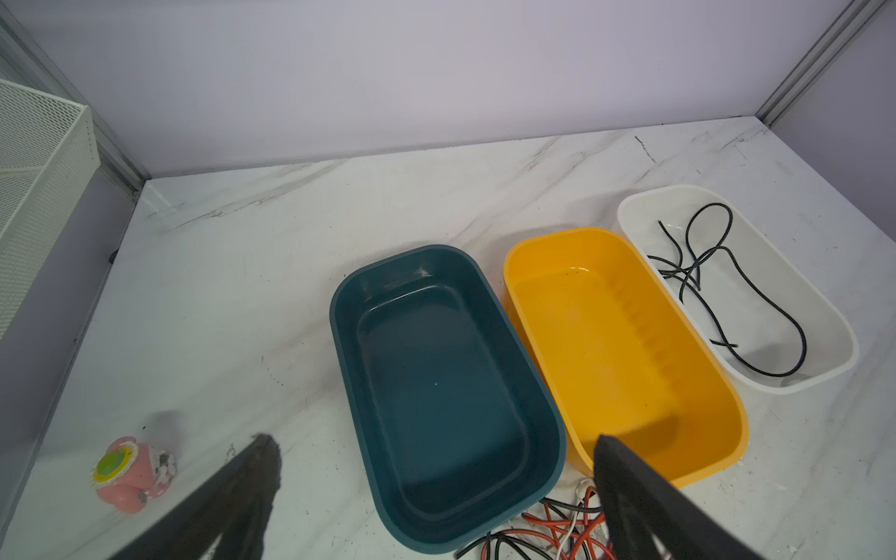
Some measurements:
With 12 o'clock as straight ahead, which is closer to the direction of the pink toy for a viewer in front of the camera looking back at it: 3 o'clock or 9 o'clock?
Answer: 3 o'clock
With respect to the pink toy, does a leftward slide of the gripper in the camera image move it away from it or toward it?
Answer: toward it
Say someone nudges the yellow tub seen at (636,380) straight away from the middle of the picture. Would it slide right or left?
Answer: right
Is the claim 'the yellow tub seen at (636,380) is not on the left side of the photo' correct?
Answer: yes
